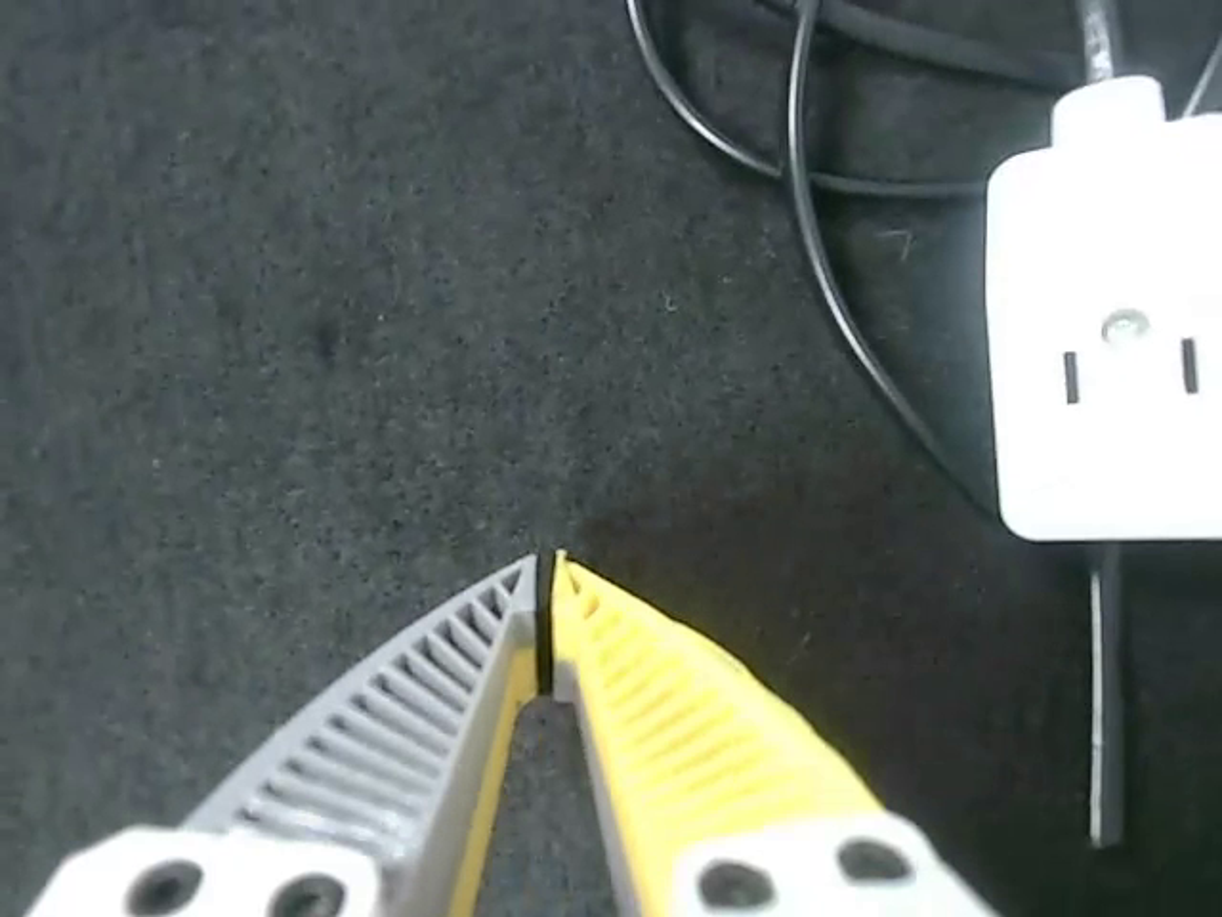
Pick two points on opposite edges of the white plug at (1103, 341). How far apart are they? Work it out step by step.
True span ~ 6.1 cm
Edge pixels: (1103, 83), (1103, 539)
Span in the image = 539 - 83 = 456 px
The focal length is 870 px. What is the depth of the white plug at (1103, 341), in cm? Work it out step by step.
Distance from the camera = focal length * true span / span in the image = 870 * 6.1 / 456 = 11.6 cm
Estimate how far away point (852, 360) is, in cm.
12.7
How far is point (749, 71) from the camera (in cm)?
13.4
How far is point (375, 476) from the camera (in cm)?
13.9
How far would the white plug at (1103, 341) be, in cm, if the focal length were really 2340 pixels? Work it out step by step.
Distance from the camera = focal length * true span / span in the image = 2340 * 6.1 / 456 = 31.3 cm
